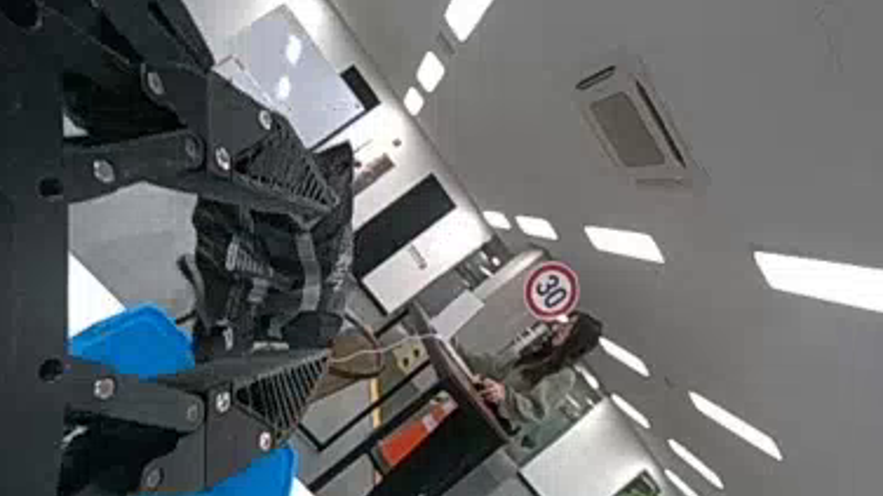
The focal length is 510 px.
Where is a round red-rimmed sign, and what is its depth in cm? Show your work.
Position in the image: (553, 280)
Opposite edges: (551, 264), (551, 318)
Apparent span = 318 - 264 = 54 px
True span: about 43.4 cm
Distance = focal length * true span / apparent span = 510 * 43.4 / 54 = 409.9 cm
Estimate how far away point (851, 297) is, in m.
2.61
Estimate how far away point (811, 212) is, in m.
2.49
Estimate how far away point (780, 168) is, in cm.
246.6
